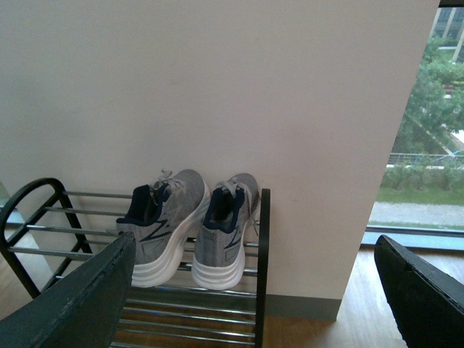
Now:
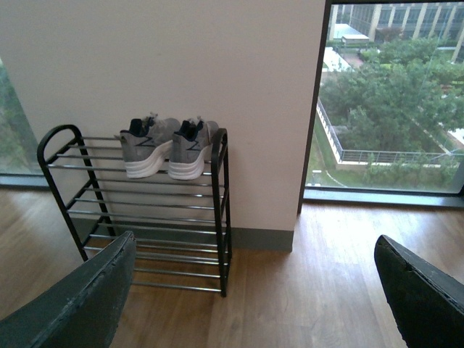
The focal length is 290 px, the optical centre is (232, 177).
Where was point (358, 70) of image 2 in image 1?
hidden
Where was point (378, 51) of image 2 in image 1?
hidden
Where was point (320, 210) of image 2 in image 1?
hidden
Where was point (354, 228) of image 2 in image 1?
hidden
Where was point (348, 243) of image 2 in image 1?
hidden
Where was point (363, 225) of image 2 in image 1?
hidden
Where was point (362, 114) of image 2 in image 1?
hidden
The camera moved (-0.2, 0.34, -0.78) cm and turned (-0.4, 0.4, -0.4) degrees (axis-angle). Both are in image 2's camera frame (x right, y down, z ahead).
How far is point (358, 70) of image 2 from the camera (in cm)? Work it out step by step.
Match in image 1: hidden, so can't triangulate
Depth by eye ≈ 109.8 cm
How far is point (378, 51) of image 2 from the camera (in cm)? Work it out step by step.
Match in image 1: hidden, so can't triangulate
Depth by eye ≈ 105.0 cm
